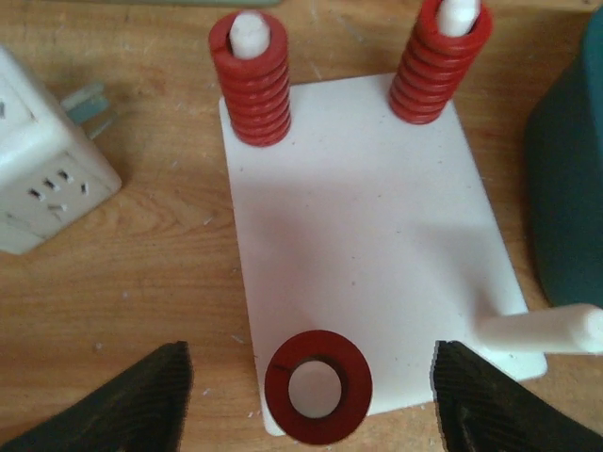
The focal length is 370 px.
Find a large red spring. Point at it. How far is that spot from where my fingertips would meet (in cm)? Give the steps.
Where the fingertips would meet: pixel (310, 359), depth: about 9.5 cm
Large red spring: pixel (436, 60), depth: about 14.8 cm
Forward = object depth - fingertip depth = 14.8 - 9.5 = 5.3 cm
Right of the fingertips: about 5.2 cm
Down from the fingertips: about -10.3 cm
Distance = sqrt(forward^2 + right^2 + down^2) = sqrt(5.3^2 + 5.2^2 + (-10.3)^2) = 12.7 cm
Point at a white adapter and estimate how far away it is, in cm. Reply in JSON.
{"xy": [55, 174], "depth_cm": 14.5}
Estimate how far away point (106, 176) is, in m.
0.168
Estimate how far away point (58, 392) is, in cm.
15.7
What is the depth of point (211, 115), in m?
0.202
